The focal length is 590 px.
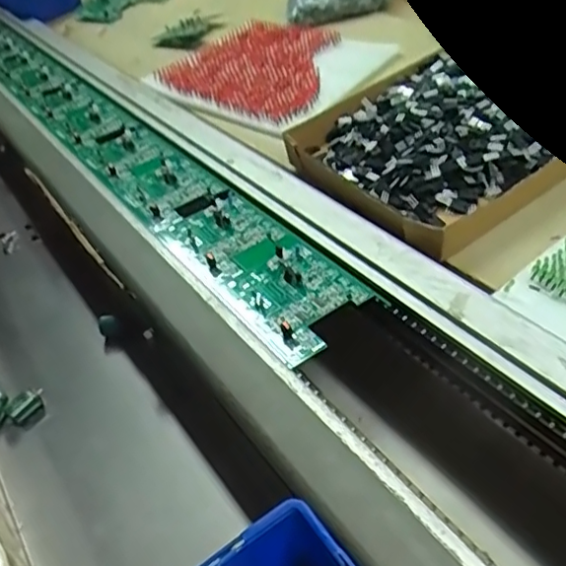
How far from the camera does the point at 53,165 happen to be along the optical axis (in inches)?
25.48

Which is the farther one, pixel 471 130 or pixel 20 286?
pixel 20 286

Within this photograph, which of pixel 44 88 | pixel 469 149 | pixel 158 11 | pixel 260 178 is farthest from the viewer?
pixel 158 11

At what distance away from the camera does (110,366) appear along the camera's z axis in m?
0.515

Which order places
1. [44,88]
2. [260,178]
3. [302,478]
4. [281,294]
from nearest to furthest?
1. [302,478]
2. [281,294]
3. [260,178]
4. [44,88]

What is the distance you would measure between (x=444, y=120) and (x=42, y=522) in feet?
1.569

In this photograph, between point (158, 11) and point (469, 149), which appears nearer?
point (469, 149)

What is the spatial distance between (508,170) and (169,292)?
1.022 ft

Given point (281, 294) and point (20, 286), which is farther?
point (20, 286)

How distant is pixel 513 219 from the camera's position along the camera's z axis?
484 millimetres

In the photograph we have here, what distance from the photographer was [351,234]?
0.490m

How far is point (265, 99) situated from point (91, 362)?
38.9 cm

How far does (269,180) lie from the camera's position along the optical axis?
1.891ft

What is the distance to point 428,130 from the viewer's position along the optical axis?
21.93 inches

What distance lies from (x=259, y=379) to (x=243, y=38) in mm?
656

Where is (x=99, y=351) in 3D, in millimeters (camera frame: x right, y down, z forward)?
(-167, 62, 533)

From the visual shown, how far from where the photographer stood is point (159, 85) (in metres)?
0.808

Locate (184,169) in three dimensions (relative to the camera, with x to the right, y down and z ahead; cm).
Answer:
(-10.8, -12.6, 64.7)

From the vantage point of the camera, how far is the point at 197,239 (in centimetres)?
53.6

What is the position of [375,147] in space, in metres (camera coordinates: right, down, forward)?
(0.089, -0.131, 0.568)

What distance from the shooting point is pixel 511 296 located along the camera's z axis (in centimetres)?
42.4

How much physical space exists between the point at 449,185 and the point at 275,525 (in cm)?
33.3

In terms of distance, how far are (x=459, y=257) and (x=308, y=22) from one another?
547mm
